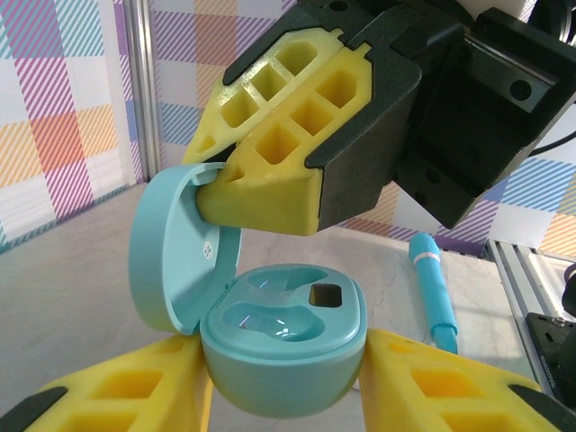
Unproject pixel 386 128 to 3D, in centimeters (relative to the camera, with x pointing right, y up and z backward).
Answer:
(2.8, 2.4, -9.7)

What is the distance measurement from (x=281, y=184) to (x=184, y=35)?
72.2 centimetres

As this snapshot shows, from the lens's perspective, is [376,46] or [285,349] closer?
[285,349]

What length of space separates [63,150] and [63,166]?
1.12 inches

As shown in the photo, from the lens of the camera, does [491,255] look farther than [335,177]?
Yes

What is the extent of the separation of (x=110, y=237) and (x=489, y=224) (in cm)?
66.9

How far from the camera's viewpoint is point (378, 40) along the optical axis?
0.098m

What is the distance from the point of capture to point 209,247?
11.1 cm

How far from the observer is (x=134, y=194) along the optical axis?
72.5 cm

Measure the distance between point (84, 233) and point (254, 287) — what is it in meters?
0.579

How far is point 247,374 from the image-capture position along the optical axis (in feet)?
0.220

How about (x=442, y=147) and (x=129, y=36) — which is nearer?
(x=442, y=147)

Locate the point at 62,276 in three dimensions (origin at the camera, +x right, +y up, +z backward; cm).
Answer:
(-30.0, -8.1, -47.7)

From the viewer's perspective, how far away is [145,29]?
69.5cm

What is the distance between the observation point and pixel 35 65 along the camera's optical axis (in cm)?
54.0

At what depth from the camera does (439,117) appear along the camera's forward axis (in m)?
0.119

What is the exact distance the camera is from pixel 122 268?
1.651 ft
